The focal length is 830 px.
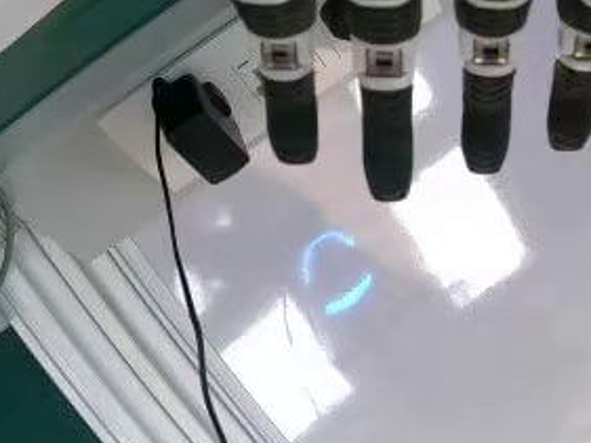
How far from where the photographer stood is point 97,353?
1.874 feet

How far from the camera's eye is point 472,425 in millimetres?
581

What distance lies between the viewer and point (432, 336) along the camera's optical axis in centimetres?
57.0

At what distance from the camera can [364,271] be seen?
561 millimetres

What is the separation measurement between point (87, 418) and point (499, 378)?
296 millimetres

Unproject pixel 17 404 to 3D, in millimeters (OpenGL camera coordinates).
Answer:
(-207, -135, -592)

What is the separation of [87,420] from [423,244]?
0.270 meters

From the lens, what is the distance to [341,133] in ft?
1.779

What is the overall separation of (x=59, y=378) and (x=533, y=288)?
34.0 centimetres

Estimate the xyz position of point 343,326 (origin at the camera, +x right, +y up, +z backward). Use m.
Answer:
(0.032, -0.073, -0.568)

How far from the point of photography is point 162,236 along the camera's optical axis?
557 mm

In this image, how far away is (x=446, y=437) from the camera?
58.3cm

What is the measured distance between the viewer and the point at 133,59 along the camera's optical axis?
1.621 ft

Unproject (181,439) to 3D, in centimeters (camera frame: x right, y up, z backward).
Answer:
(-8.3, -15.5, -57.9)

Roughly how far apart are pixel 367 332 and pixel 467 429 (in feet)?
0.348

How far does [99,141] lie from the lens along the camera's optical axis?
1.673 ft

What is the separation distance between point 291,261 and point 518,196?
0.162 metres

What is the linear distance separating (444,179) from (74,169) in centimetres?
24.3
